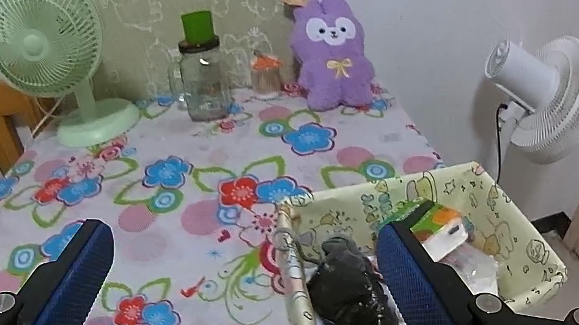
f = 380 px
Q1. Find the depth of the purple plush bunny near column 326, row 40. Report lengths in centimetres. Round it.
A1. About 64 cm.

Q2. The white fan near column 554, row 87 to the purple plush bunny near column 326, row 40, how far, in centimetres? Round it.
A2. Best guess: 49 cm.

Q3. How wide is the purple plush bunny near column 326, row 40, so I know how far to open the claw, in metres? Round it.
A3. 0.12 m, roughly.

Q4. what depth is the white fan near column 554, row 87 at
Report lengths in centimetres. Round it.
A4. It's 57 cm away.

